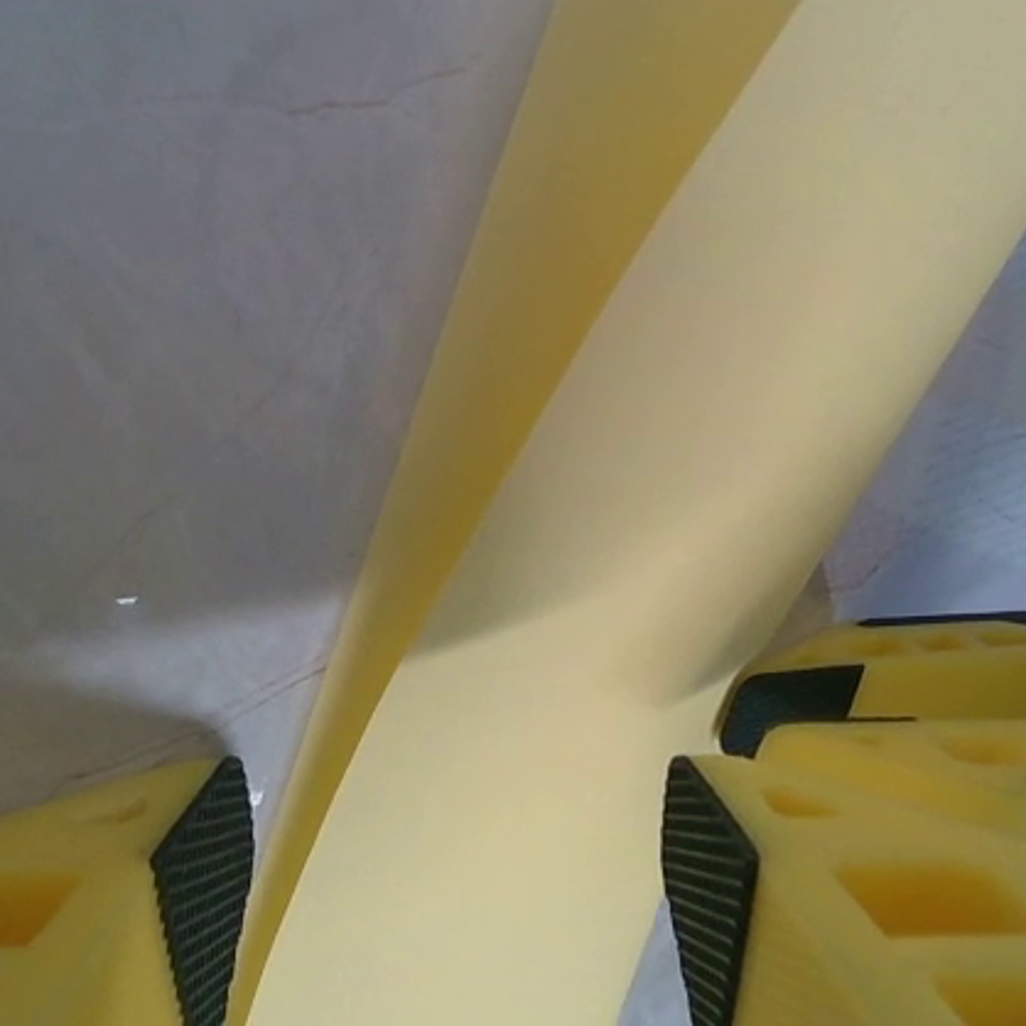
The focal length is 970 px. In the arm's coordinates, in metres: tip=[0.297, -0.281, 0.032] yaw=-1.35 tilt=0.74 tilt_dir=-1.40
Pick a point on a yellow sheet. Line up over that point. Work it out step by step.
Yellow sheet: pixel (477, 877)
Spot straight below the gripper: (368, 732)
Gap right in the picture ≈ 0.017 m
Gap up in the picture ≈ -0.039 m
Picture right, in the arm's axes = (cos(yaw), sin(yaw)) = (cos(-1.35), sin(-1.35)) = (0.219, -0.976)
Picture up, in the arm's axes = (-sin(yaw), cos(yaw)) = (0.976, 0.219)
Move = gap right * picture right + gap up * picture up = 0.017 * (0.219, -0.976) + (-0.039) * (0.976, 0.219) = (-0.034, -0.025) m
Target = tip + move = (0.297, -0.281) + (-0.034, -0.025) = (0.263, -0.306) m
Distance to move = sqrt((-0.034)^2 + (-0.025)^2) = 0.042 m
Lined up already (within 0.02 m)? 0.042 >= 0.02, so no
